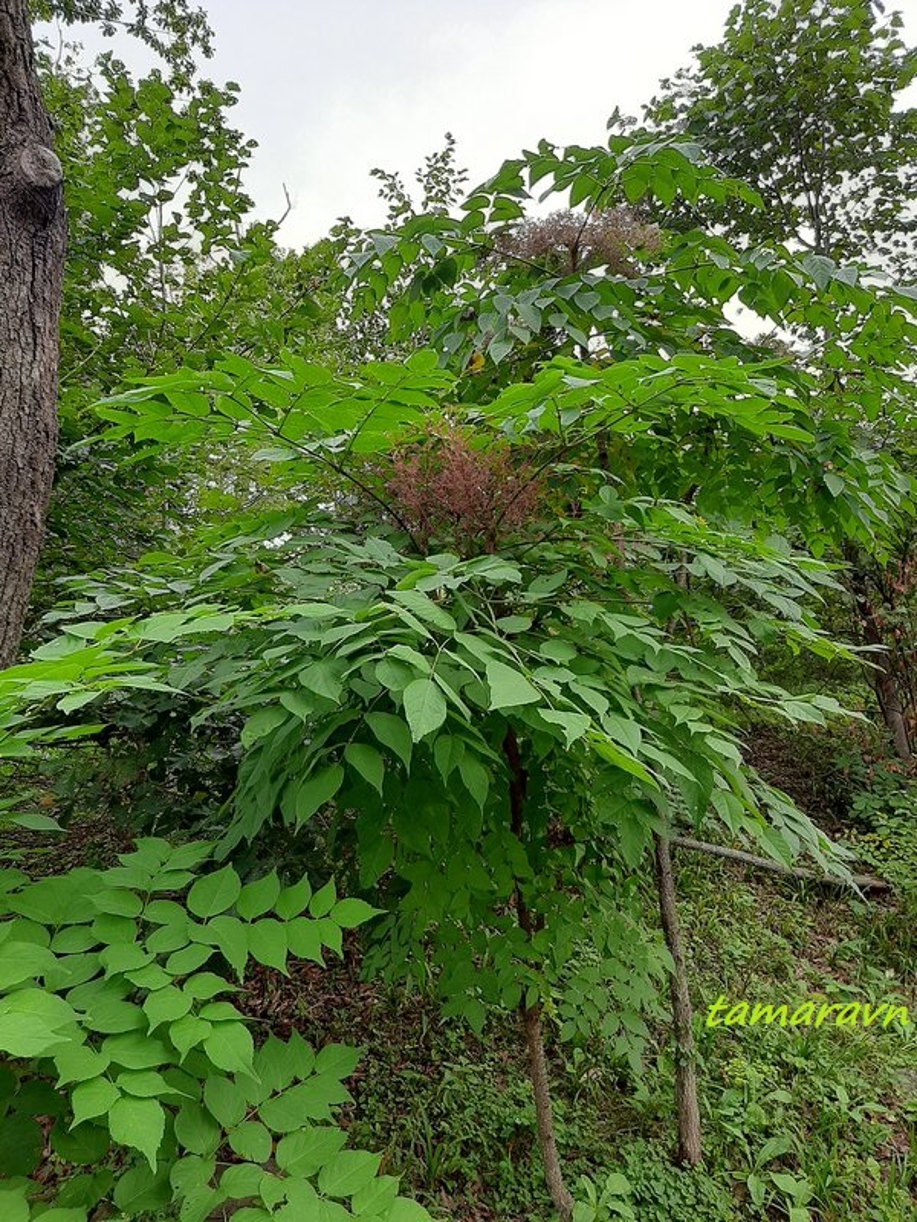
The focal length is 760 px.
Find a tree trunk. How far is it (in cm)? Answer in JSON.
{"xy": [679, 1013], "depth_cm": 180.7}
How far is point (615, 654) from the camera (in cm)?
117.7
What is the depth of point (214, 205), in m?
2.537
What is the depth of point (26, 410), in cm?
146.5
